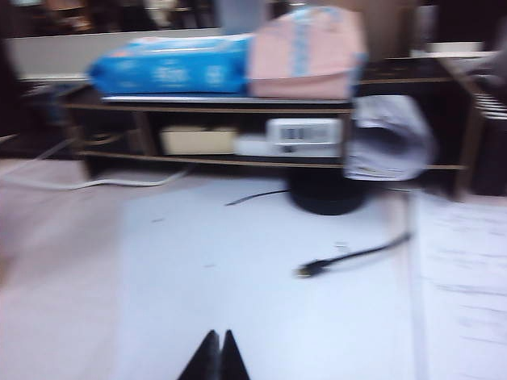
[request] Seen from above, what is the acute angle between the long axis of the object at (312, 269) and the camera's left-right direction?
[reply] Around 21 deg
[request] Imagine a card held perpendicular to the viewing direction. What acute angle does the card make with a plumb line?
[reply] Around 30 deg
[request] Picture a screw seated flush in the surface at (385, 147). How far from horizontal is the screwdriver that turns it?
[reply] Around 68 deg
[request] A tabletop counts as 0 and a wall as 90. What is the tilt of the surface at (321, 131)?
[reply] Around 80 deg
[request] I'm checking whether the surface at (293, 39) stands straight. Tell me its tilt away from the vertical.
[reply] Around 54 deg
